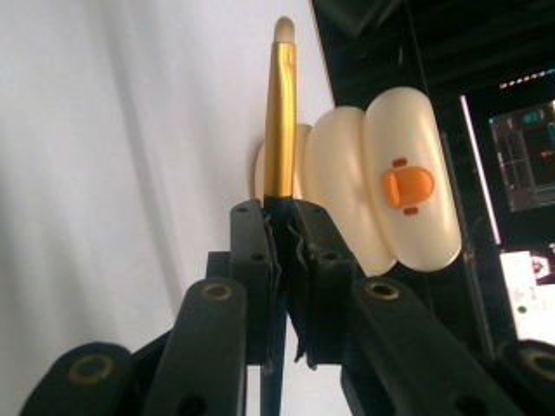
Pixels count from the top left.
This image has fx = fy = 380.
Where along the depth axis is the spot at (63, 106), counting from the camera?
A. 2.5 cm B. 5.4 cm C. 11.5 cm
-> C
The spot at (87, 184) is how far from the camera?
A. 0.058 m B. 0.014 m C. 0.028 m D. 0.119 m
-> D
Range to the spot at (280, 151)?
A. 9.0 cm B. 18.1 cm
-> A
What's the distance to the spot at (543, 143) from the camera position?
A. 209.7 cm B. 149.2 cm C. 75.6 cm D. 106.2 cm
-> B
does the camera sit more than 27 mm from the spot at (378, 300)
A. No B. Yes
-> B
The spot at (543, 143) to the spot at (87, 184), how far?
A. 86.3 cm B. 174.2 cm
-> B
